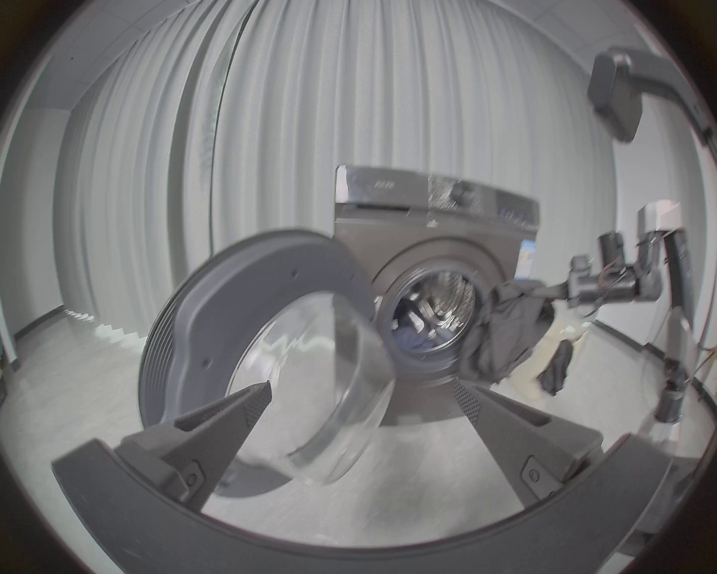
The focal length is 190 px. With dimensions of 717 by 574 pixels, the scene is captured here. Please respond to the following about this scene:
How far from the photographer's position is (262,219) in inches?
35.66

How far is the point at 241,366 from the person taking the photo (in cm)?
17.5

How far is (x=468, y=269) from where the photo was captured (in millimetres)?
478

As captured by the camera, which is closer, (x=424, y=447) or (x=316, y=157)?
(x=424, y=447)

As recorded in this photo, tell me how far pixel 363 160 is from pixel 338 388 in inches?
37.97

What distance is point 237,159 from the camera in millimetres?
777

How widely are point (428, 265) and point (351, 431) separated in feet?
1.370

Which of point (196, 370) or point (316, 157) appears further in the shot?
point (316, 157)

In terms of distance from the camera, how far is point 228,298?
0.155 meters

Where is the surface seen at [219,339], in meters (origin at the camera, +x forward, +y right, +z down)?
(0.152, -0.128, 0.049)

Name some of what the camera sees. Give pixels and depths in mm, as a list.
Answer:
- open door (261, 336): 195 mm

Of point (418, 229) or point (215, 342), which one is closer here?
point (215, 342)

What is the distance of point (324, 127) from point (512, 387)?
1.647 metres

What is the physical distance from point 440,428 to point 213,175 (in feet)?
5.186

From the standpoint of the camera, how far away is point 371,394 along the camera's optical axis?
14.25 inches

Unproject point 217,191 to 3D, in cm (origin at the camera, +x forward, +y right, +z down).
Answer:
(80.3, -72.7, -49.4)

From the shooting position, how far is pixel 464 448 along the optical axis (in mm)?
529

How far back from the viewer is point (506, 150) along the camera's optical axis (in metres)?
0.788
